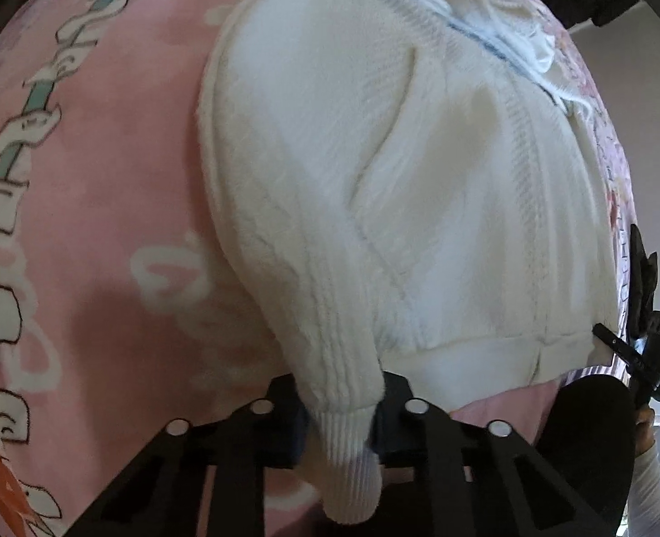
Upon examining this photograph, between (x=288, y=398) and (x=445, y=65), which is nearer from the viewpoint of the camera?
(x=288, y=398)

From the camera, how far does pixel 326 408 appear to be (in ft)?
0.245

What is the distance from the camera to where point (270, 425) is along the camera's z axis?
0.222 ft

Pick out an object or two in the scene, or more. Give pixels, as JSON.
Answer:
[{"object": "pink printed fleece blanket", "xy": [98, 201]}, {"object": "white cable-knit sweater", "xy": [379, 187]}]

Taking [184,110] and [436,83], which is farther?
[436,83]

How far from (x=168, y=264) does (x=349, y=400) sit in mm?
79

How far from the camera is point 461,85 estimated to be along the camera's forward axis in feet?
0.505

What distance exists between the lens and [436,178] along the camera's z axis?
0.453 feet

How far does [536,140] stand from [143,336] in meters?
0.312

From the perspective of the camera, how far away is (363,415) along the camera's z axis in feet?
0.246

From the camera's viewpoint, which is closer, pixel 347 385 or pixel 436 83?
pixel 347 385

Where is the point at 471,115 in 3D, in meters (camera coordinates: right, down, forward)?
(0.096, -0.107, 0.153)

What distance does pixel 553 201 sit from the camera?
0.184 m

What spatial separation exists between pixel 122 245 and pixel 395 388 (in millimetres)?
113

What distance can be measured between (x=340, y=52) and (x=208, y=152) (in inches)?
3.92

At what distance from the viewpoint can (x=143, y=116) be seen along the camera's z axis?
8.6 cm

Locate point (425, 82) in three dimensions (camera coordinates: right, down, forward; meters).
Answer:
(0.059, -0.120, 0.141)

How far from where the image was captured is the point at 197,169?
0.316 ft
